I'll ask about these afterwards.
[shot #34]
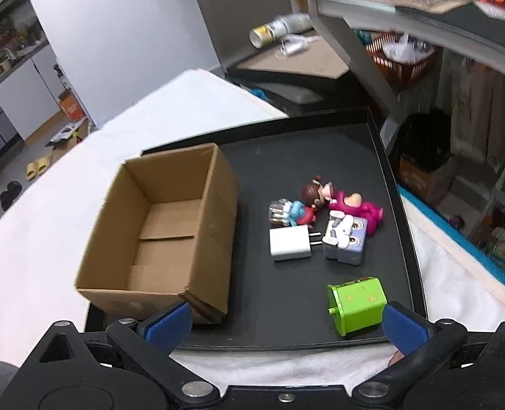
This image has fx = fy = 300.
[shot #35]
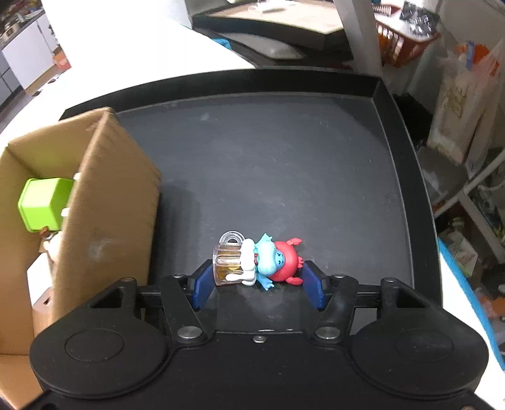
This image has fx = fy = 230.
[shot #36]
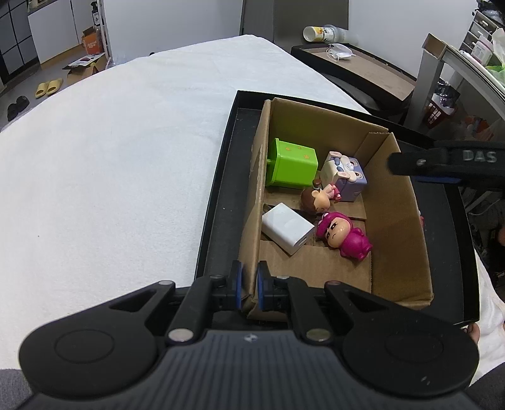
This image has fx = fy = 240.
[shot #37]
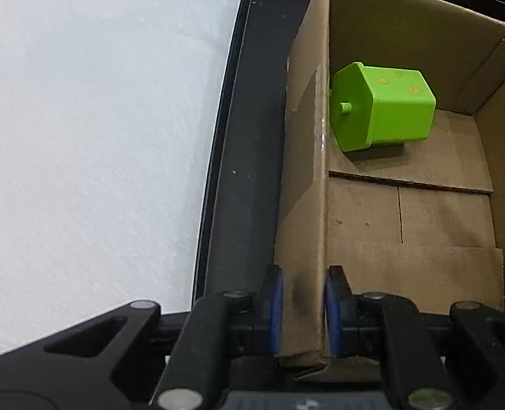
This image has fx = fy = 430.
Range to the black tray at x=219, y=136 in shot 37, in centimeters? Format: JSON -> {"value_cm": 25.0}
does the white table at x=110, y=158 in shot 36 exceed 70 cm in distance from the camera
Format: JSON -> {"value": false}
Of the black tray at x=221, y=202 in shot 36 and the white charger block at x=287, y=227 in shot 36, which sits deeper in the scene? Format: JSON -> {"value": "black tray"}
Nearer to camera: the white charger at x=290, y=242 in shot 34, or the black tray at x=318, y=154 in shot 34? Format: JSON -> {"value": "white charger"}
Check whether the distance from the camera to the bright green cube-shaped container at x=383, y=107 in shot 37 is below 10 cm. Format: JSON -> {"value": false}
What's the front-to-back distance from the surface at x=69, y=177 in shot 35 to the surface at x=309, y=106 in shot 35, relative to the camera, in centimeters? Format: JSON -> {"value_cm": 6.2}
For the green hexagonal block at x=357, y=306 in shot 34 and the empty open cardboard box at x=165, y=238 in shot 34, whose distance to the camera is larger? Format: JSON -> {"value": "empty open cardboard box"}
